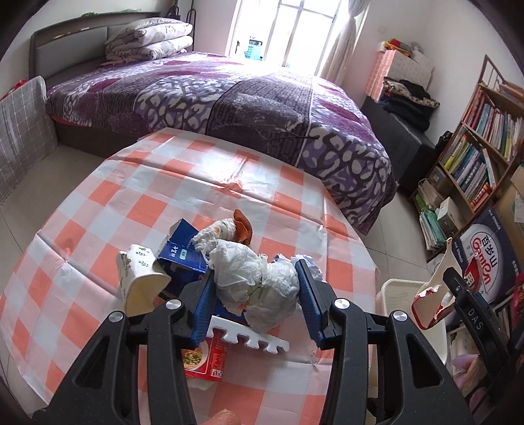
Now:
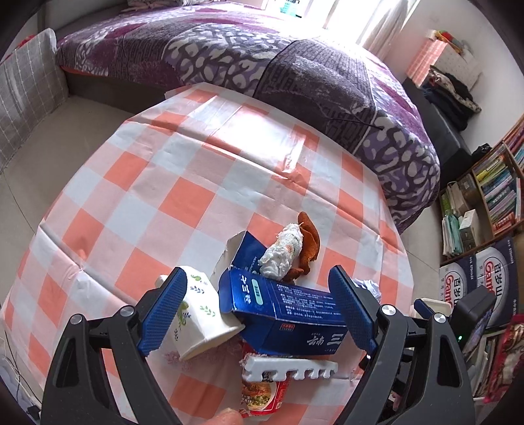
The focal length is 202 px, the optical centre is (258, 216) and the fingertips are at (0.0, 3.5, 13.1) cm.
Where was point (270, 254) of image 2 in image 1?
[201, 234]
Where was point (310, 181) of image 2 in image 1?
[245, 187]
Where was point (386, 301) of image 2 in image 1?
[339, 285]
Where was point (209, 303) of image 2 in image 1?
[146, 260]
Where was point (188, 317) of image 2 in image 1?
[129, 267]
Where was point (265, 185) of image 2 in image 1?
[206, 194]
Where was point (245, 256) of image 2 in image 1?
[181, 237]
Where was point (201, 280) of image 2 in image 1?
[145, 250]
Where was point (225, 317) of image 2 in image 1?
[154, 266]
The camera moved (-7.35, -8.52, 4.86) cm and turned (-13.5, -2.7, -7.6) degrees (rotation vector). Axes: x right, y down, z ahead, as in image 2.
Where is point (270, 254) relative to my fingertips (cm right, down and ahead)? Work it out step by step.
Same point in image 1: (201, 234)
Lens distortion: small
With the camera's turn undone = (201, 234) rotated by (13.5, 2.7, 7.6) degrees = (212, 179)
Shift in y = 179 - 254 = -75 px
Pixels from centre = 179 - 216 = -37 px
Depth = (focal length * move down - pixels from centre * move ahead) / shift = (202 * (-8.52) - (-37) * 4.86) / (-75) = (-1721.04 - (-179.82)) / (-75) = -1541.22 / (-75) = 20.5 cm
Right of the camera = (x - centre x) * depth / focal length = (270 - 258) * 20.5 / 202 = 1.2 cm
Down from the camera = (y - centre y) * depth / focal length = (254 - 216) * 20.5 / 202 = 3.9 cm
Offset = (right, down, depth) - fingertips = (1.2, 3.9, 20.5) - (0.0, 3.5, 13.1) = (1.2, 0.4, 7.4) cm
Between the fingers? no
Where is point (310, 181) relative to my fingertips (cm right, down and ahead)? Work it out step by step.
Same point in image 1: (245, 187)
Lens distortion: small
With the camera's turn undone = (245, 187) rotated by (13.5, 2.7, 7.6) degrees = (262, 135)
Shift in x = 262 - 310 = -48 px
Pixels from centre = 262 - 258 = 4 px
Depth = (focal length * move right - pixels from centre * move ahead) / shift = (202 * (-7.35) - 4 * 4.86) / (-48) = (-1484.7 - 19.44) / (-48) = -1504.14 / (-48) = 31.3 cm
Right of the camera: about 8.3 cm
Down from the camera: about -5.7 cm
Offset = (right, down, depth) - fingertips = (8.3, -5.7, 31.3) - (0.0, 3.5, 13.1) = (8.3, -9.2, 18.2) cm
Between the fingers? no
